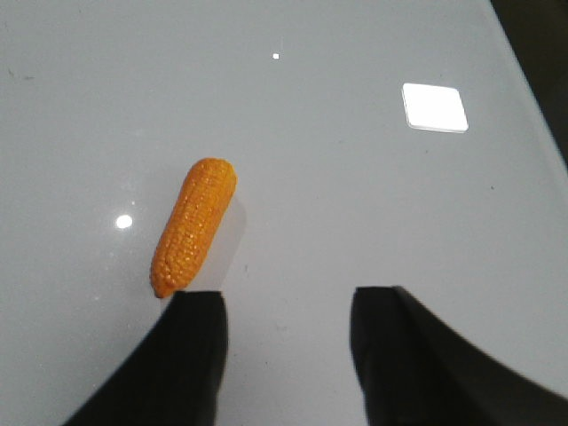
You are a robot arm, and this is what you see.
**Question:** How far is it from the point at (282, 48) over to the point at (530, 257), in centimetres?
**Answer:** About 37 centimetres apart.

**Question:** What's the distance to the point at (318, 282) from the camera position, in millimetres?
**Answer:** About 386 millimetres from the camera.

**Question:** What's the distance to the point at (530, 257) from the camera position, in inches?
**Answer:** Roughly 17 inches from the viewpoint.

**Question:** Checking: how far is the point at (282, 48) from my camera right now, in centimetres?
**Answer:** 56 centimetres, roughly.

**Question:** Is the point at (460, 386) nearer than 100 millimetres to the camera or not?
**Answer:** Yes.

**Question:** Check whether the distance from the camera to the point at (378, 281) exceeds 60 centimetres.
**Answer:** No.

